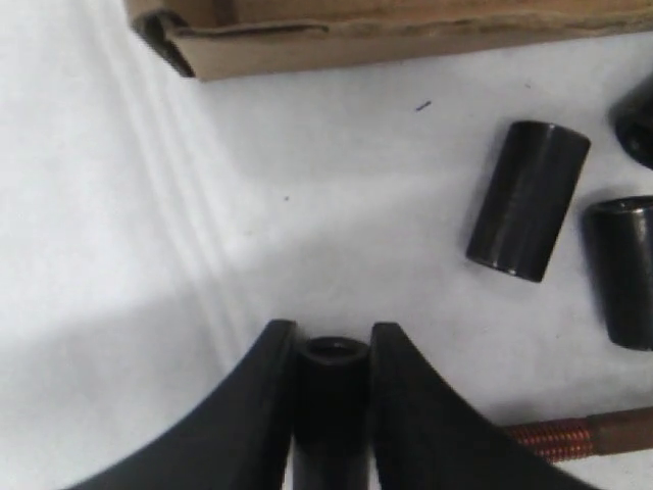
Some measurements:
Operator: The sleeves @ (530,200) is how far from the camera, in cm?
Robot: 11 cm.
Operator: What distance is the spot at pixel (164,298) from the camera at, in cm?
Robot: 12 cm.
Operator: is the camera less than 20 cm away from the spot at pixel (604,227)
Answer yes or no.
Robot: Yes.
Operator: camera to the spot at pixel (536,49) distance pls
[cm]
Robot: 12 cm.
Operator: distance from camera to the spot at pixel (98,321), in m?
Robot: 0.12 m.
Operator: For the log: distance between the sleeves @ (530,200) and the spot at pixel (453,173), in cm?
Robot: 2 cm.
